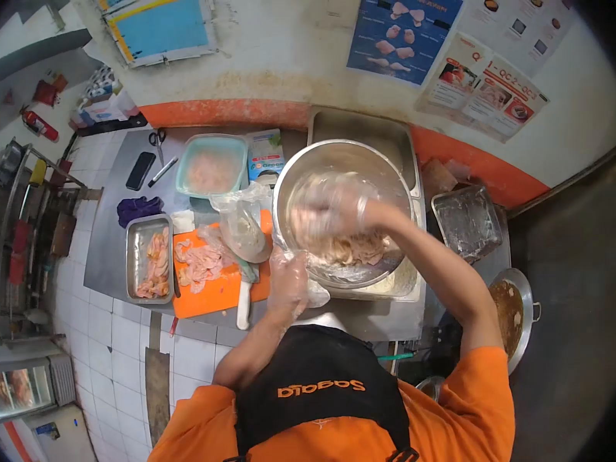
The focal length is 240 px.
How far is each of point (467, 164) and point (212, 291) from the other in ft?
3.39

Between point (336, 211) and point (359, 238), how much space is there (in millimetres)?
71

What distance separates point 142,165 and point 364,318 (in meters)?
0.91

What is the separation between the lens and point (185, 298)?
0.59 metres

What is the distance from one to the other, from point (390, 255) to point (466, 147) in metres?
0.67

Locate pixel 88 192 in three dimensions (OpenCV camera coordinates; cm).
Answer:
(-211.5, -38.0, 150.8)

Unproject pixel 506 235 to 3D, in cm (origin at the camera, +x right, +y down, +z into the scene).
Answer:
(110.9, 2.0, 96.5)

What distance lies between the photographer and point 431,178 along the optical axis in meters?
0.77

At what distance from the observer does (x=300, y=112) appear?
660 mm

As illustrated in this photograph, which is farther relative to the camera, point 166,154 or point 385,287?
point 166,154

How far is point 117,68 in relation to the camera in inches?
16.27

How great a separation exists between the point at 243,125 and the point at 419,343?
41.61 inches

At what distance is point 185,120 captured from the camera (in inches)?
26.99

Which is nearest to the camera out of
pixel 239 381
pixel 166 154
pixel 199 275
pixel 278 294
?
pixel 278 294

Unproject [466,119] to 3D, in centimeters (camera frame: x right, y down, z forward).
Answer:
(52.1, -35.9, 57.3)

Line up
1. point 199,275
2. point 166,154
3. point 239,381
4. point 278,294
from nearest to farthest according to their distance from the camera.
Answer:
point 278,294
point 239,381
point 199,275
point 166,154

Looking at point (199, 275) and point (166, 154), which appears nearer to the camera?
point (199, 275)

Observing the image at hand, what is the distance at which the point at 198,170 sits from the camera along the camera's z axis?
647 mm

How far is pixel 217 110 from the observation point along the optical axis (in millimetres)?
664

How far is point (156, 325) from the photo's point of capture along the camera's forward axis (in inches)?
51.64

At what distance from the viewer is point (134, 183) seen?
0.66m

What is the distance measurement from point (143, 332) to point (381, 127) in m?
1.88
